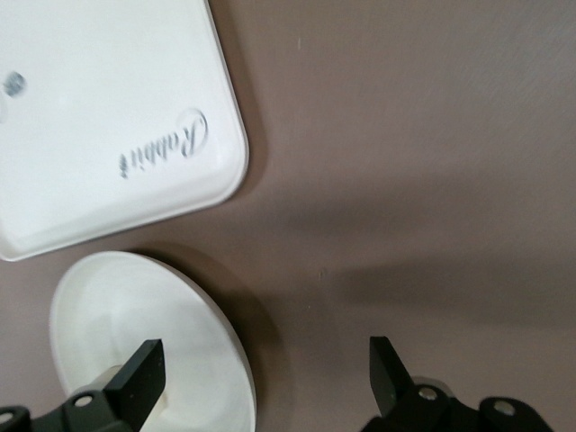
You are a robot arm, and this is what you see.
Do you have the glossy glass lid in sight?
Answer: nope
